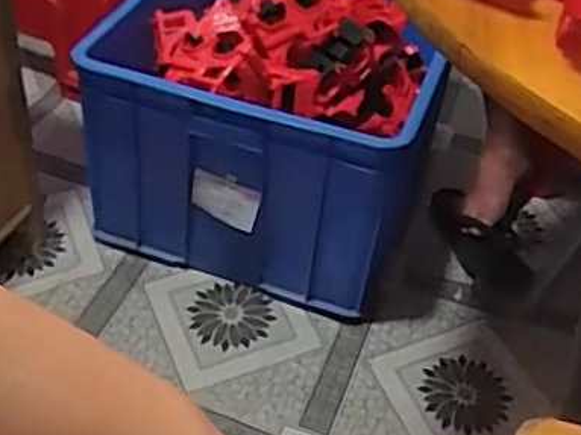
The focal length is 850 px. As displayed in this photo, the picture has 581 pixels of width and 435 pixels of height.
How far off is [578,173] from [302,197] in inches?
22.74

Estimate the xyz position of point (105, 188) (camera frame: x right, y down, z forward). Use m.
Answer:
(-0.294, -0.046, 1.352)

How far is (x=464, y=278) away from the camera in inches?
55.62

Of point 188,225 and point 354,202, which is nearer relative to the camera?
point 354,202

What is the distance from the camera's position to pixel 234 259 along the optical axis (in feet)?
4.292

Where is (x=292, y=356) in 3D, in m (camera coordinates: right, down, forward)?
(0.002, 0.202, 1.234)

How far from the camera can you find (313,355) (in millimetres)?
1233

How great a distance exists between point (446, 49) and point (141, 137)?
0.776 m

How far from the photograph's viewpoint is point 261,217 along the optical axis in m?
1.242

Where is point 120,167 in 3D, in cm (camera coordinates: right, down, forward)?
(-26.0, -7.6, 130.1)

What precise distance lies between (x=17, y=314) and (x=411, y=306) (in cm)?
112.8

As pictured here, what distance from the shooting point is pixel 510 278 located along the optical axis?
1.444m

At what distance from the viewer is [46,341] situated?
310 mm

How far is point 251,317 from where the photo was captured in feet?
4.286

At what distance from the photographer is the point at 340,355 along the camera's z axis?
1274 mm

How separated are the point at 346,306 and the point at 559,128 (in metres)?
0.852

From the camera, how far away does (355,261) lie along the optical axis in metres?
1.248

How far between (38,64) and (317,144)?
888 millimetres

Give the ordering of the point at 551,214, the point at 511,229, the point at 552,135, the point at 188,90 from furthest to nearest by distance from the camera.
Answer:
the point at 551,214 → the point at 511,229 → the point at 188,90 → the point at 552,135

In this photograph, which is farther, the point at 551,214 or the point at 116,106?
the point at 551,214

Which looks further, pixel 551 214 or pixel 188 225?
pixel 551 214

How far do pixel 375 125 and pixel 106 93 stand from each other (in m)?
0.411

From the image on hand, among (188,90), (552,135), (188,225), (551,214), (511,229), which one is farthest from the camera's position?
(551,214)
